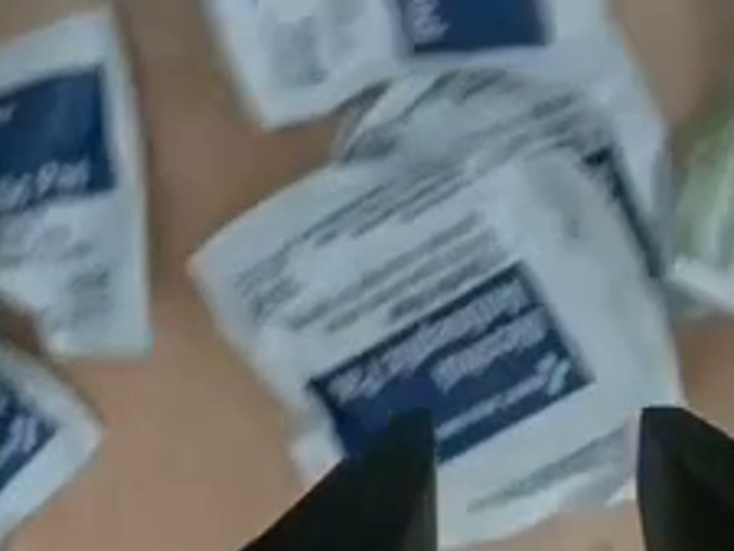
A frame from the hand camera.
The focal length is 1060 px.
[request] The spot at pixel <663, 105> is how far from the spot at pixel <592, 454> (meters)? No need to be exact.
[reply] My estimate is 0.05 m.
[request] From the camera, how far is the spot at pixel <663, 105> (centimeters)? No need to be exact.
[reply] It's about 14 cm away.
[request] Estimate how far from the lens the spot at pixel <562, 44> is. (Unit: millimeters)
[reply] Roughly 131 mm from the viewpoint.
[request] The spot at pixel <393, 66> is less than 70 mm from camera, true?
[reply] no
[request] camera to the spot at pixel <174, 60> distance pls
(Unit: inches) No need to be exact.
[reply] 6 in.
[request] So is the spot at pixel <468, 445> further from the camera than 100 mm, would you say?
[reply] yes
